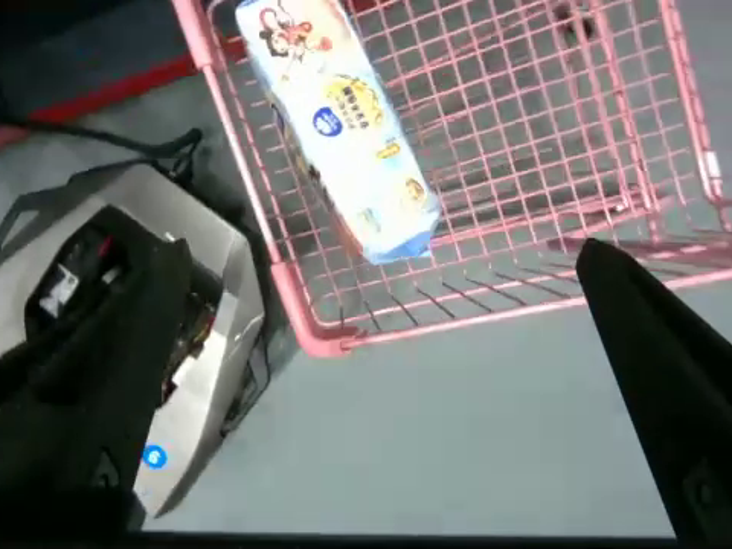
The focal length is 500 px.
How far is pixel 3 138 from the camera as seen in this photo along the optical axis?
1017mm

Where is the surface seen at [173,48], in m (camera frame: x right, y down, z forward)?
(-0.373, -0.435, 0.936)

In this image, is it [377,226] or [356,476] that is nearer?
[377,226]

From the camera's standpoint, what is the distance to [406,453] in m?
1.009

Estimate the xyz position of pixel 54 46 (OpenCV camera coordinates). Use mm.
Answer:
(-625, -456, 958)

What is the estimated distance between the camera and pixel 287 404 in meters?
1.016

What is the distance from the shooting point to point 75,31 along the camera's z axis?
3.103 feet

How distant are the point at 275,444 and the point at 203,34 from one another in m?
0.856

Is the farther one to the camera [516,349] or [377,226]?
[516,349]

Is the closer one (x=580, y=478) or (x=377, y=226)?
(x=377, y=226)

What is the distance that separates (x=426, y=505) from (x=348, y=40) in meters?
0.927

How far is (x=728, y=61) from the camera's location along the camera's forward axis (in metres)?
0.959

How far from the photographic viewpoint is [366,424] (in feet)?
3.307

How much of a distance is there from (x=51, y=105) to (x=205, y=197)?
37.1cm

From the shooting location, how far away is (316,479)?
103.1 cm

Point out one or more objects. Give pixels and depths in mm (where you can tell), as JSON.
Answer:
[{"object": "pink cart", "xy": [314, 305]}, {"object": "long pack", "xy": [337, 122], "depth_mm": 371}]

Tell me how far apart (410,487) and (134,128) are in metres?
0.931

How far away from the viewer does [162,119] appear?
1.002m
